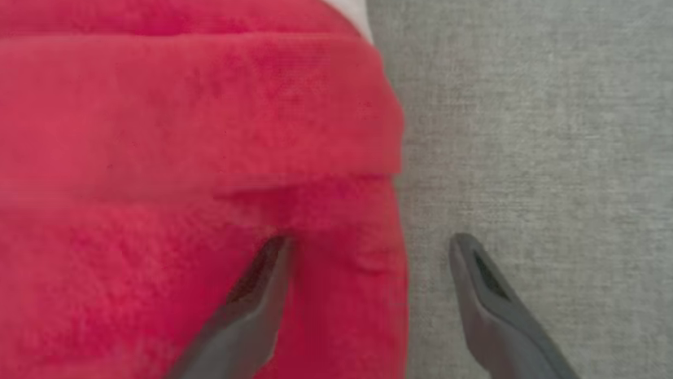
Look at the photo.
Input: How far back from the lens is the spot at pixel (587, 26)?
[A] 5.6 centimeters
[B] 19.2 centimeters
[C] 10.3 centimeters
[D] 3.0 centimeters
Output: [C] 10.3 centimeters
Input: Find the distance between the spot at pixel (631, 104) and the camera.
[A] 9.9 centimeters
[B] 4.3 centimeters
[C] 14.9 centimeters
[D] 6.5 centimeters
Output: [A] 9.9 centimeters
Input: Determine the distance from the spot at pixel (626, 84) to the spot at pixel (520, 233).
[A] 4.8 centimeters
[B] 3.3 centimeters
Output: [A] 4.8 centimeters
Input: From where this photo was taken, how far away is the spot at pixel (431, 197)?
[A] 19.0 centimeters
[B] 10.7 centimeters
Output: [B] 10.7 centimeters
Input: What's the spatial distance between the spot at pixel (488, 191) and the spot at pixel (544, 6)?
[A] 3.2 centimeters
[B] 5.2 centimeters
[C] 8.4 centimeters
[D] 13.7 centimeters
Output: [B] 5.2 centimeters
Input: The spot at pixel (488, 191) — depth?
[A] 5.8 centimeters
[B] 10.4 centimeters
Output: [B] 10.4 centimeters
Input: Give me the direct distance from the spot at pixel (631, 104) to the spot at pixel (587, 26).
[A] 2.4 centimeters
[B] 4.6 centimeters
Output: [A] 2.4 centimeters
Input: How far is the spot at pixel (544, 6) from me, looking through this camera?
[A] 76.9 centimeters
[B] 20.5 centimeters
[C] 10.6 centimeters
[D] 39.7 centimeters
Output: [C] 10.6 centimeters
